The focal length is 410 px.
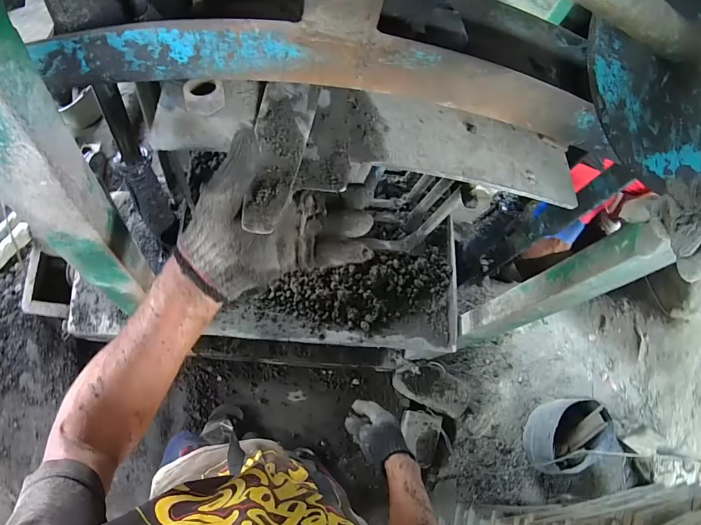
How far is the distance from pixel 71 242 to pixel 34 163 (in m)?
0.167

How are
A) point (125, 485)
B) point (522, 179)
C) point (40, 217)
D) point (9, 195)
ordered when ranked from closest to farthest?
1. point (9, 195)
2. point (40, 217)
3. point (522, 179)
4. point (125, 485)

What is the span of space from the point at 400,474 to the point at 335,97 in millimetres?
514

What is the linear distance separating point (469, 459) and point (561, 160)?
1.206 m

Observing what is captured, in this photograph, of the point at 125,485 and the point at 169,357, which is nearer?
the point at 169,357

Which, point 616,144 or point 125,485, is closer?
point 616,144

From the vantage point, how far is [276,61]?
33.7 cm

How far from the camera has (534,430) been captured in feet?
4.244

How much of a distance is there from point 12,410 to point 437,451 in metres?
1.582

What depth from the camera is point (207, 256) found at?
0.338 metres

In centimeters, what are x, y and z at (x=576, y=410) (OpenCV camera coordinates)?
(85.6, 49.9, 127.0)

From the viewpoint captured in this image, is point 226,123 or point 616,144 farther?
point 226,123

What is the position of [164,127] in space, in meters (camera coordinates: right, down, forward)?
(-0.172, -0.136, 0.350)

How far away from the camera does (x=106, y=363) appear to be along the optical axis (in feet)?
1.032

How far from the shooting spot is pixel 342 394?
139.3 cm

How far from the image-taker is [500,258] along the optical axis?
3.292ft

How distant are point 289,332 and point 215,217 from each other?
45.8 centimetres

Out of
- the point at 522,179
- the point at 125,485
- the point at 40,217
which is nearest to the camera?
the point at 40,217

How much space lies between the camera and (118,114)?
0.458 meters

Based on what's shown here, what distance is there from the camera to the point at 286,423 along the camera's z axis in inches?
51.47

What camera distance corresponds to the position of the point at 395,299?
83.5cm

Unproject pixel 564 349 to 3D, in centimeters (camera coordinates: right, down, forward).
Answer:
(95.8, 34.4, 159.7)

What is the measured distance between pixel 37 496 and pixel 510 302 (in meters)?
0.699
